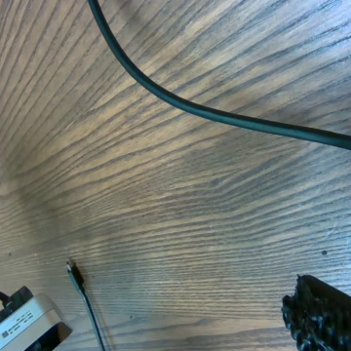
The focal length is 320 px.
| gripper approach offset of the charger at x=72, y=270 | 16.7 cm |
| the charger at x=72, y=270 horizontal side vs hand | Left |
